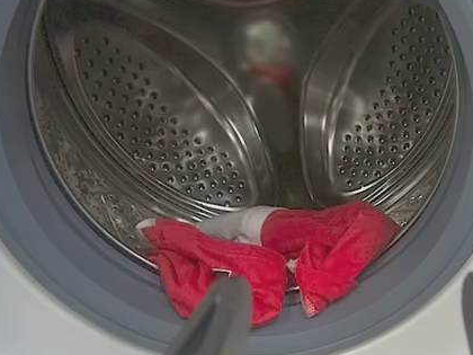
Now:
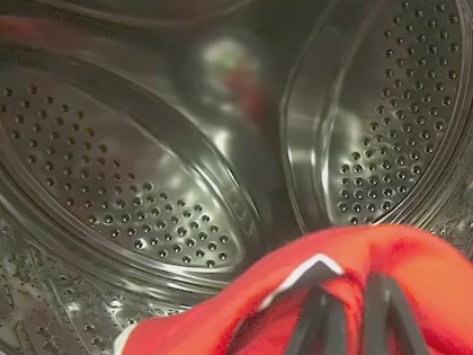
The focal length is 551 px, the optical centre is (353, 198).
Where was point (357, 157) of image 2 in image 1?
[358, 129]
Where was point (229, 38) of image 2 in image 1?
[268, 20]
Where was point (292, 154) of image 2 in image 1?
[307, 120]
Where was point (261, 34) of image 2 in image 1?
[294, 20]
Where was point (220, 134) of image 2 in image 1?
[251, 96]
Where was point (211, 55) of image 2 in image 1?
[252, 32]
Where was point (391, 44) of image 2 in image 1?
[395, 40]
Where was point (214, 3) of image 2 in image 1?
out of view
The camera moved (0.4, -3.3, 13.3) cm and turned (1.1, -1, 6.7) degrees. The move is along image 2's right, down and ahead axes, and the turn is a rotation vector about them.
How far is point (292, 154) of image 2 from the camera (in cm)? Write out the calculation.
Match in image 1: (307, 120)
Lens distortion: small
Corrected for the turn = (307, 120) rotated by (-1.1, 1, -6.7) degrees = (309, 136)
Parallax in y = 136 − 154 = -18 px
Pixels from centre = 136 − 198 = -62 px
Depth = (focal length × move down − pixels from centre × move ahead) ÷ parallax = (551 × (-3.3) − (-62) × 13.3) ÷ (-18) = (-1818.3 − (-824.6)) ÷ (-18) = -993.7 ÷ (-18) = 55.2 cm
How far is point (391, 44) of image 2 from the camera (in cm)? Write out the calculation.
Match in image 1: (395, 40)
Lens distortion: small
Corrected for the turn = (395, 40) rotated by (-1.1, 1, -6.7) degrees = (386, 47)
Parallax in x = 386 − 391 = -5 px, too small to triangulate
Estimated depth ≈ 51.2 cm
